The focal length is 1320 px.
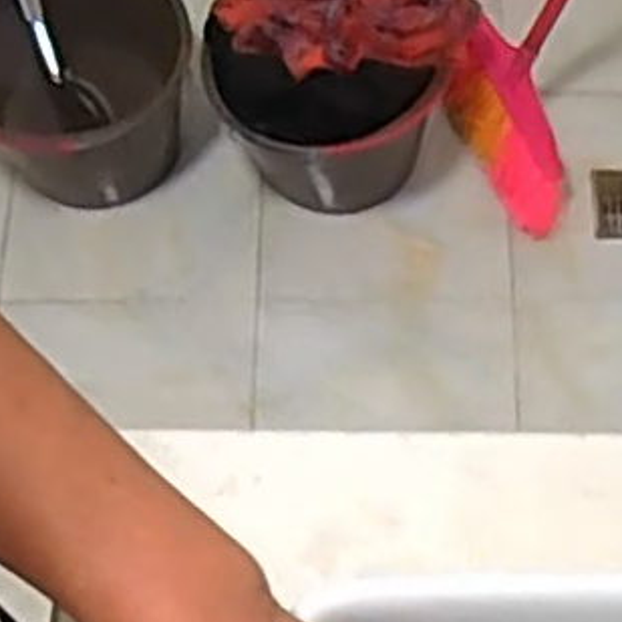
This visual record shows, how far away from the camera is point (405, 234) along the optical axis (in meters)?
1.604

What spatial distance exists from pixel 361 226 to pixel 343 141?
0.193 metres

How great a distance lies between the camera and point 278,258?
1607mm

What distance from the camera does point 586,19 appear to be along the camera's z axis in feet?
5.749

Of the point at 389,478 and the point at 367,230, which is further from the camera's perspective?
the point at 367,230

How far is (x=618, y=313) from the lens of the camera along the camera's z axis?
156.1 centimetres

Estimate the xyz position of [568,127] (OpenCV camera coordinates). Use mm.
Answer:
(329, -233, 1689)

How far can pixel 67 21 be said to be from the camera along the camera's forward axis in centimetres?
158.2

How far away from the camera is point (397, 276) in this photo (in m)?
1.577

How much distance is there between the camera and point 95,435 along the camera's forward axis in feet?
1.481

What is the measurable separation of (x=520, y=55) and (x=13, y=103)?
572 millimetres

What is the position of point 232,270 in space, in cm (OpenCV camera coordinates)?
(-9.0, -4.6, 160.3)

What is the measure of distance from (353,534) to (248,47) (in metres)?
0.943

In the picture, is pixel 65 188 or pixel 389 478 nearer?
pixel 389 478

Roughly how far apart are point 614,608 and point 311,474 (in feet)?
0.689

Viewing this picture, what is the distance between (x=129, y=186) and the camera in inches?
65.75

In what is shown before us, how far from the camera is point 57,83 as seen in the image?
1.558m

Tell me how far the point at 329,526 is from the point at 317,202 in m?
1.022

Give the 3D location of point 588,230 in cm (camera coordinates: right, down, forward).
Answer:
(34.0, -10.0, 160.7)

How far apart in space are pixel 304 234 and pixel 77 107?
0.291 m
